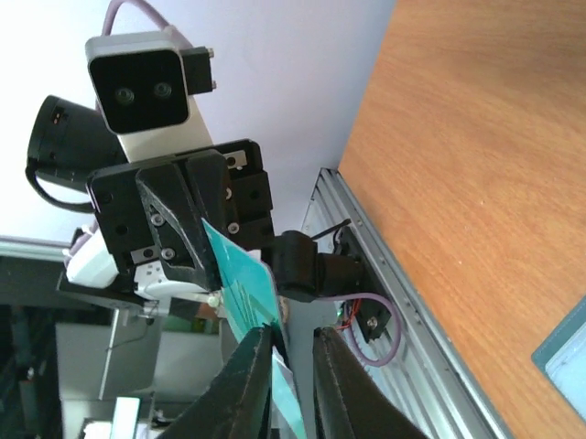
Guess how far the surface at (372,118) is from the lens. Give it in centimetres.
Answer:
59.1
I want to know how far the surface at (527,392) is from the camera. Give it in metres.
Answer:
0.263
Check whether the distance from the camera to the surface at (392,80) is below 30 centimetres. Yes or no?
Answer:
no
